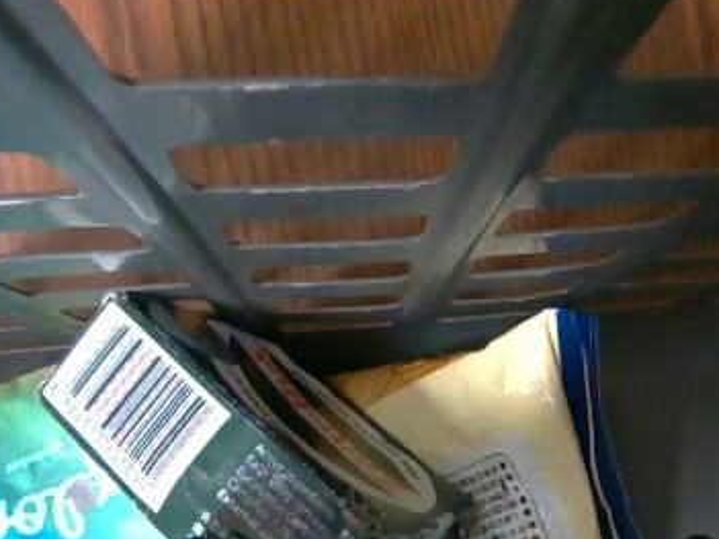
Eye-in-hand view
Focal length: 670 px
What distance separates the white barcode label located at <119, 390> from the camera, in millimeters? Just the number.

106

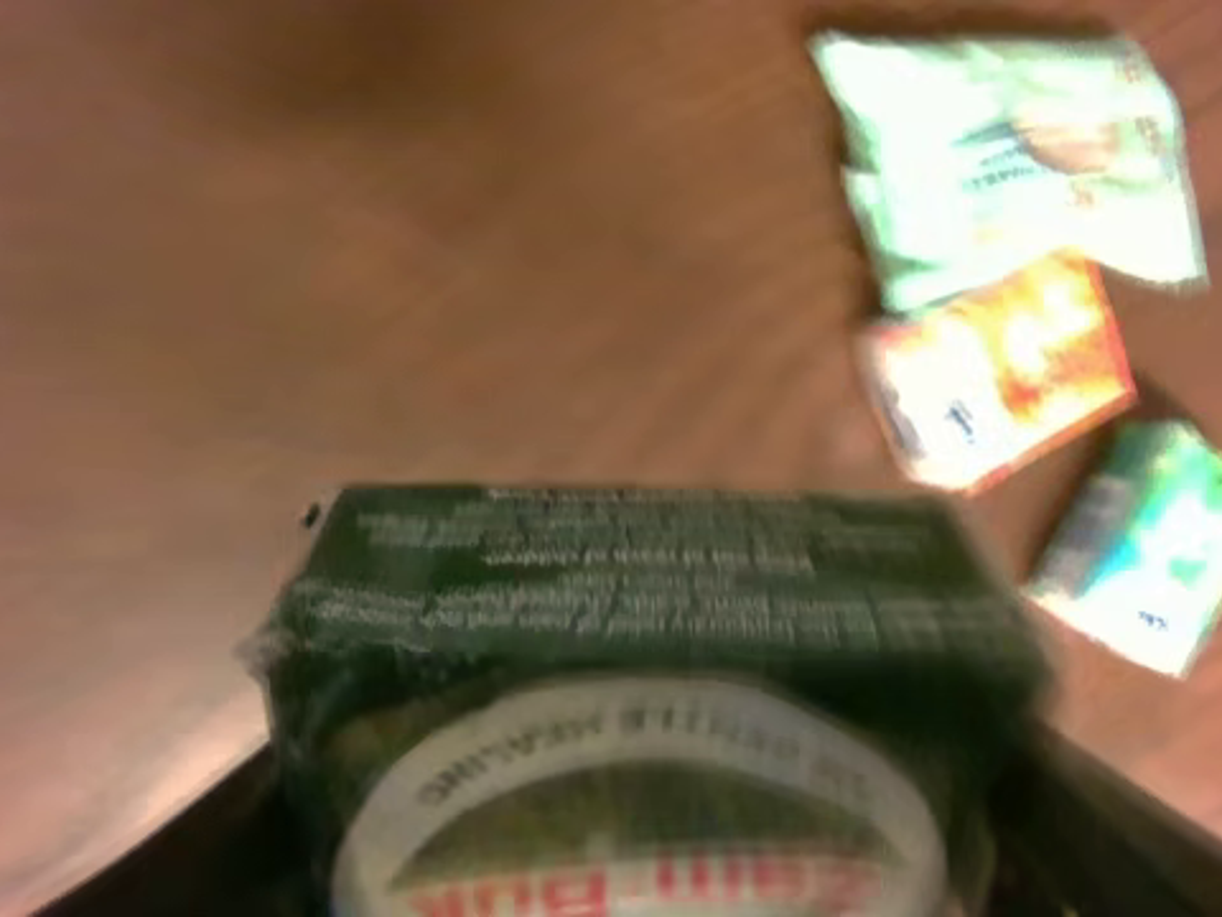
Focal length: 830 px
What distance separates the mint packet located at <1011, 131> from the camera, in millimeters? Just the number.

239

